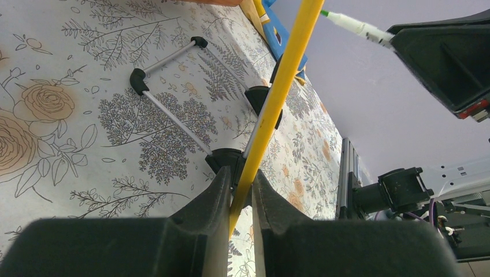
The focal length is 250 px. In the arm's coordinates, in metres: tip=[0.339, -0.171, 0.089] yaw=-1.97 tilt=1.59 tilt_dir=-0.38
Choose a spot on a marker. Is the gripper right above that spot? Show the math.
Marker: pixel (361, 28)
Going straight down, the gripper lands at: (158, 215)
Error right in the picture ≈ 0.034 m
Error up in the picture ≈ 0.110 m
Picture right, in the arm's axes = (cos(yaw), sin(yaw)) = (cos(-1.97), sin(-1.97)) = (-0.389, -0.921)
Picture up, in the arm's axes = (-sin(yaw), cos(yaw)) = (0.921, -0.389)
Move = error right · picture right + error up · picture up = 0.034 · (-0.389, -0.921) + 0.110 · (0.921, -0.389) = (0.088, -0.074) m
New position = tip + move = (0.339, -0.171) + (0.088, -0.074) = (0.427, -0.245) m
Distance to move = √(0.088² + (-0.074)²) = 0.115 m
Lined up (within 0.02 m)? 0.115 ≥ 0.02, so no
